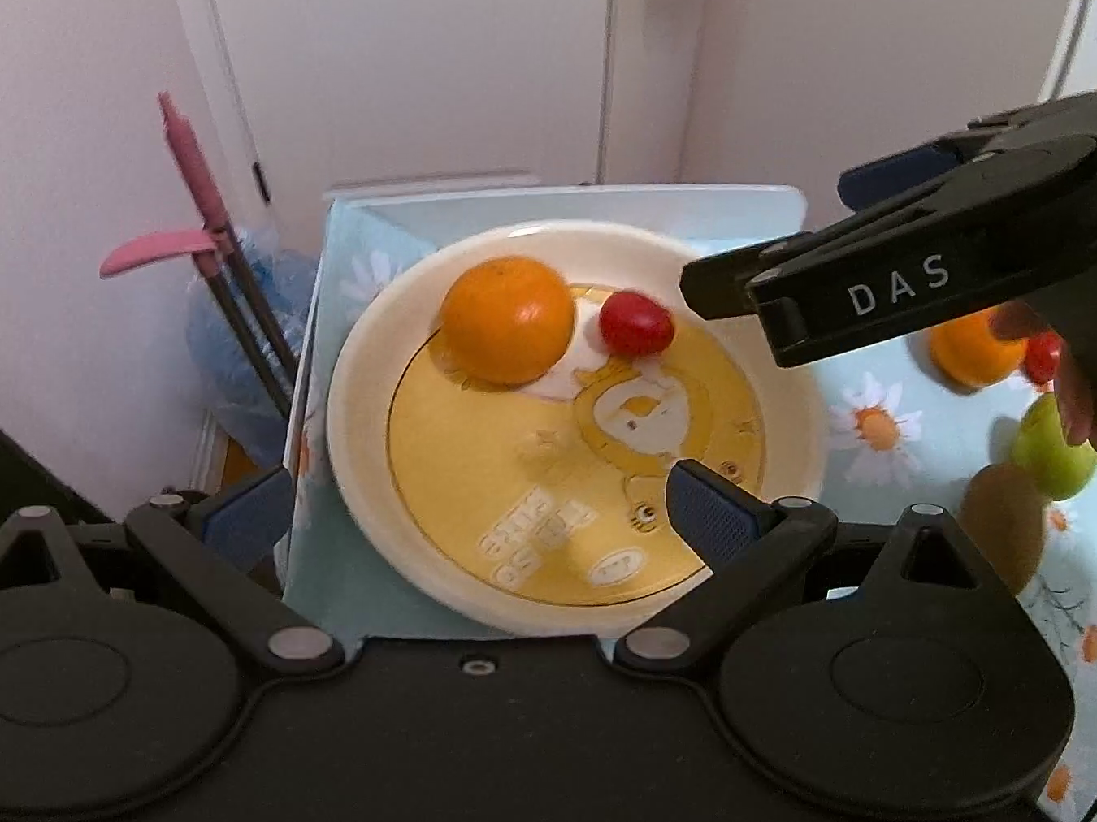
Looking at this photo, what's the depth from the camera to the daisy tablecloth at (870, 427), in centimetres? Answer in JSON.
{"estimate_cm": 24.9}

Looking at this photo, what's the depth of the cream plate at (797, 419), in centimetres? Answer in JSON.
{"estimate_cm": 22.4}

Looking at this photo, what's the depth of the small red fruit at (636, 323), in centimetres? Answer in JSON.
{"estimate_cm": 26.0}

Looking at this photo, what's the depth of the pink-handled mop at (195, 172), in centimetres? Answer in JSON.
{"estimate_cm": 38.5}

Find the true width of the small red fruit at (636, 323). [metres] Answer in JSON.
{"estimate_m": 0.034}

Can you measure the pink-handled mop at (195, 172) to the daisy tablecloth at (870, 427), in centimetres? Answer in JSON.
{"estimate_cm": 44.5}

